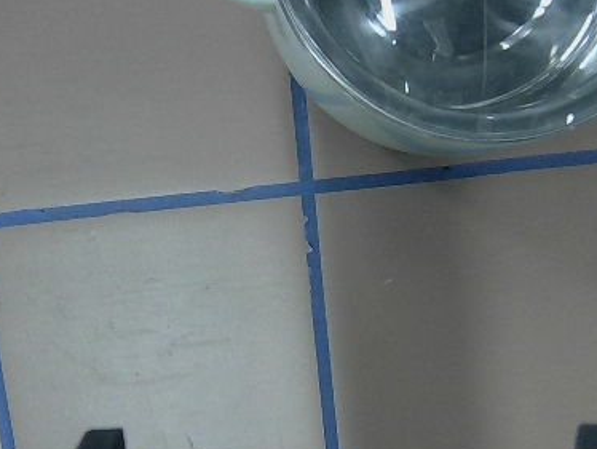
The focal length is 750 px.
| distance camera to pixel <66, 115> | 52.3 cm. |
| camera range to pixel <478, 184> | 53.3 cm. |
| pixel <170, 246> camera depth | 53.3 cm. |
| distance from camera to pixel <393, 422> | 54.8 cm. |
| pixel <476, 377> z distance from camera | 54.6 cm. |
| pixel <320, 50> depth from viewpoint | 39.4 cm. |
